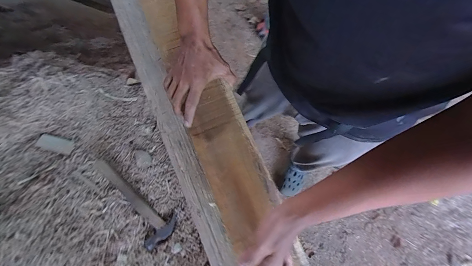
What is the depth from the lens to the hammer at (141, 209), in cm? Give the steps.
Edge pixels: (99, 159), (154, 247)
Actual size across the view ≈ 27.4 cm
Size in the image = √((154 − 99)² + (247 − 159)²) = 104 px
Focal length ≈ 230 px
Depth = focal length × actual size / size in the image = 230 × 27.4 / 104 = 60.6 cm
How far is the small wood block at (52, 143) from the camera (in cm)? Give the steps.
Edge pixels: (37, 139), (73, 149)
Actual size across the view ≈ 9.9 cm
Size in the image = √((73 − 37)² + (149 − 139)²) = 37 px
Depth = focal length × actual size / size in the image = 230 × 9.9 / 37 = 61.5 cm
